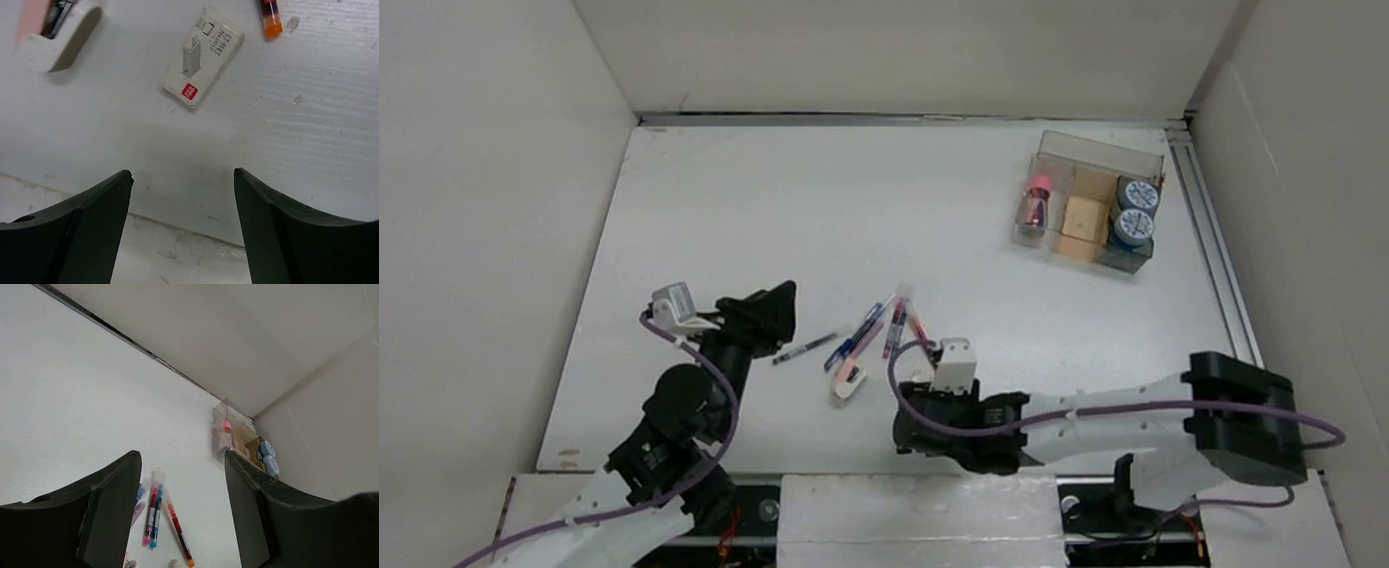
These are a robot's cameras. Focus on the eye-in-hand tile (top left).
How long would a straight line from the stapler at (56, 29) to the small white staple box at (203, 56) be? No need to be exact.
Just about 101 mm.
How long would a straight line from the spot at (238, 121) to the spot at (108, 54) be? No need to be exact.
Just about 109 mm.
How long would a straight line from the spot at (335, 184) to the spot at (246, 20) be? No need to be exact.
Just about 122 mm.
